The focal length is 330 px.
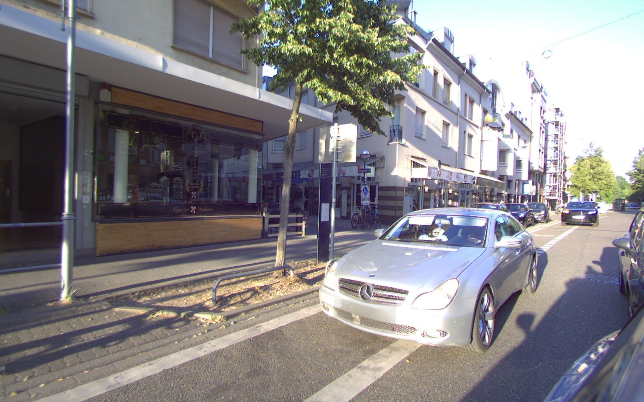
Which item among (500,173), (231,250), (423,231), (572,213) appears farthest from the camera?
(500,173)

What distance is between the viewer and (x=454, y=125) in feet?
75.5

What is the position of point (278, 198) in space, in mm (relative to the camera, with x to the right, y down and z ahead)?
(-3537, 128, 29758)

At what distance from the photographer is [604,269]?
714 centimetres

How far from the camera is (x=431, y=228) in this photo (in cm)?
548

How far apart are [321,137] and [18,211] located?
33.2ft

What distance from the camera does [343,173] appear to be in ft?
62.4

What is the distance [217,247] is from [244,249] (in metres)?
0.73

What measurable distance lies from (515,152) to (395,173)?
22425 millimetres

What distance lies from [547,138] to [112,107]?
63915 mm

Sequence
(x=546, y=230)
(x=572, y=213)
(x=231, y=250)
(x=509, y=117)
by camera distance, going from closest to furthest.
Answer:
(x=231, y=250)
(x=546, y=230)
(x=572, y=213)
(x=509, y=117)

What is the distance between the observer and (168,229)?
8.36 metres

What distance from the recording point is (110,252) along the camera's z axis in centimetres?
731

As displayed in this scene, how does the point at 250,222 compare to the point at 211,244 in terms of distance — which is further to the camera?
the point at 250,222

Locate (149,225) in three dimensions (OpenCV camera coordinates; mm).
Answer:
(-4028, 657, 7984)

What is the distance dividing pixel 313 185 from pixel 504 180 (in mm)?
17437

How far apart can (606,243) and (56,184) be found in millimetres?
17356

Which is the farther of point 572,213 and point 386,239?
point 572,213

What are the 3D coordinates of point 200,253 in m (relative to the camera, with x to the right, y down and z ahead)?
(-2.82, 1.29, 7.97)

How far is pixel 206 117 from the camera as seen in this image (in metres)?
9.07

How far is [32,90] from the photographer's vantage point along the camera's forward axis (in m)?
6.36

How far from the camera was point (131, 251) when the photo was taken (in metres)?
7.65

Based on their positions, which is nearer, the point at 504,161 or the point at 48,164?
the point at 48,164
